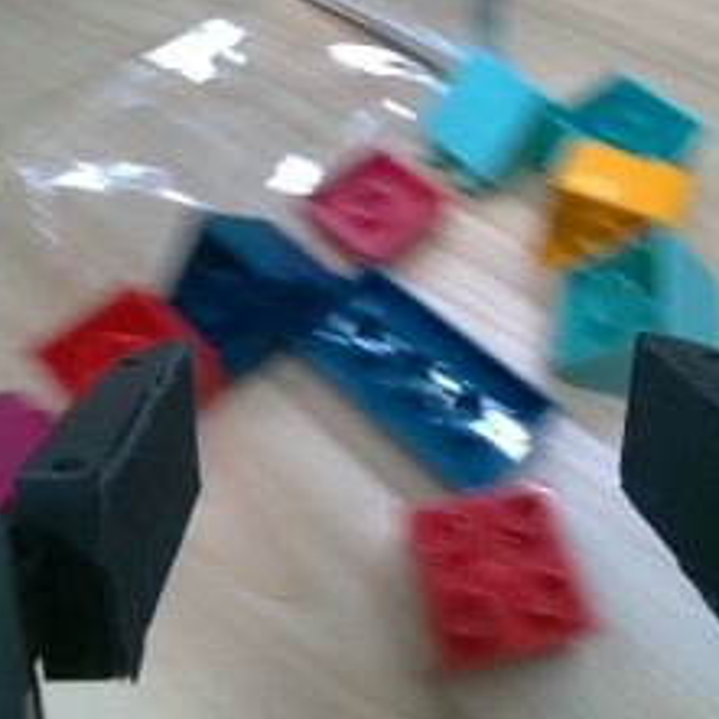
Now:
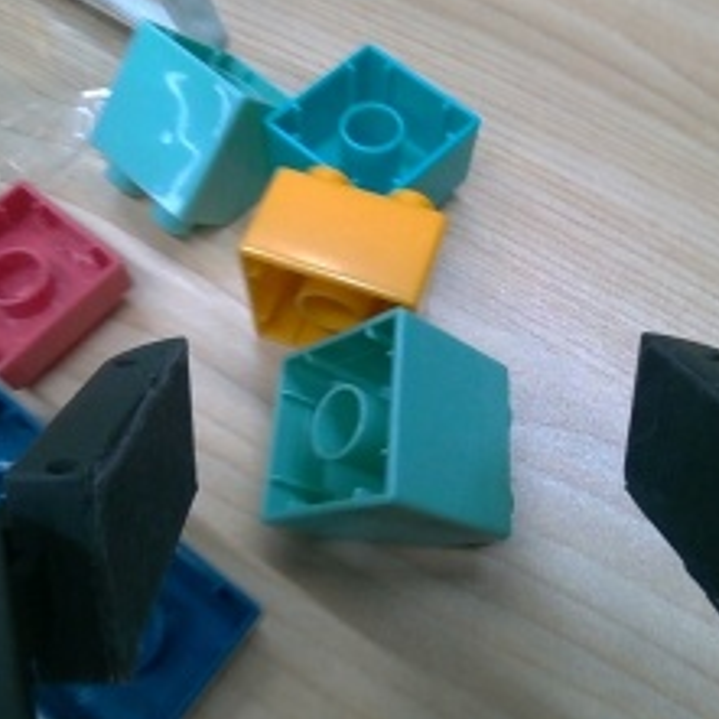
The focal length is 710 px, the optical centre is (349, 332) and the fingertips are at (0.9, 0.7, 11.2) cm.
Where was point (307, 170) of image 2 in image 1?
[589, 141]
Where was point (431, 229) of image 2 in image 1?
[676, 179]
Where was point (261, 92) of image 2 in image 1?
[544, 95]
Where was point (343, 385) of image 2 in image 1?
[617, 278]
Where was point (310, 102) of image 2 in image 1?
[578, 105]
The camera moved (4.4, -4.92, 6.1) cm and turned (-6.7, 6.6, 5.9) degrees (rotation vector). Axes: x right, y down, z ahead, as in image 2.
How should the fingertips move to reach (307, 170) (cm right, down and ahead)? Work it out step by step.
In image 1: (589, 141)
Lens distortion: small
Without the rotation = (589, 141) rotated by (6.7, -6.6, -5.9) degrees = (484, 36)
Shift in x = 484 - 307 = 177 px
Pixels from centre = 484 - 349 = 135 px
Depth = (focal length * move right - pixels from centre * move ahead) / shift = (710 * 4.4 - 135 * 6.1) / 177 = (3124 - 823.5) / 177 = 2300.5 / 177 = 13.0 cm
Right of the camera = (x - centre x) * depth / focal length = (307 - 349) * 13.0 / 710 = -0.8 cm
Down from the camera = (y - centre y) * depth / focal length = (170 - 332) * 13.0 / 710 = -3.0 cm
From the fingertips = (right, down, depth) - fingertips = (-0.8, -3.0, 13.0) - (0.9, 0.7, 11.2) = (-1.7, -3.7, 1.8) cm
Would closing now pinch that exact spot? no
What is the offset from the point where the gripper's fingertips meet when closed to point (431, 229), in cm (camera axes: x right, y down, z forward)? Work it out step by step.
In image 1: (676, 179)
Lens distortion: small
Without the rotation = (676, 179) rotated by (6.7, -6.6, -5.9) degrees = (570, 70)
Shift in y = 70 - 229 = -159 px
Pixels from centre = 70 - 332 = -262 px
Depth = (focal length * move down - pixels from centre * move ahead) / shift = (710 * (-4.92) - (-262) * 6.1) / (-159) = (-3493.2 - (-1598.2)) / (-159) = -1895 / (-159) = 11.9 cm
Right of the camera = (x - centre x) * depth / focal length = (431 - 349) * 11.9 / 710 = 1.4 cm
Down from the camera = (y - centre y) * depth / focal length = (229 - 332) * 11.9 / 710 = -1.7 cm
From the fingertips = (right, down, depth) - fingertips = (1.4, -1.7, 11.9) - (0.9, 0.7, 11.2) = (0.5, -2.4, 0.7) cm
Would closing now pinch that exact spot? no
